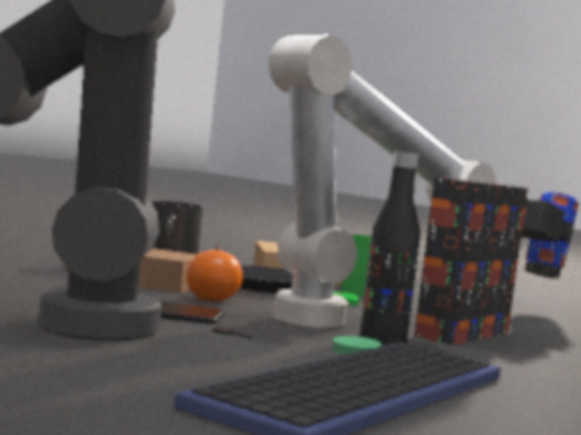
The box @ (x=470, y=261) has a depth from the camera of 1.082 m.
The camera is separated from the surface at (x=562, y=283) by 1.914 m.
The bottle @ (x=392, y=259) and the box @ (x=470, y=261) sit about 0.115 m from each other.
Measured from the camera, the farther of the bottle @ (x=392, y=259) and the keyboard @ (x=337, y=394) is the bottle.
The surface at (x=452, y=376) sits 0.842 m from the camera.
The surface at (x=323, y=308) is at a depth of 1.090 m.
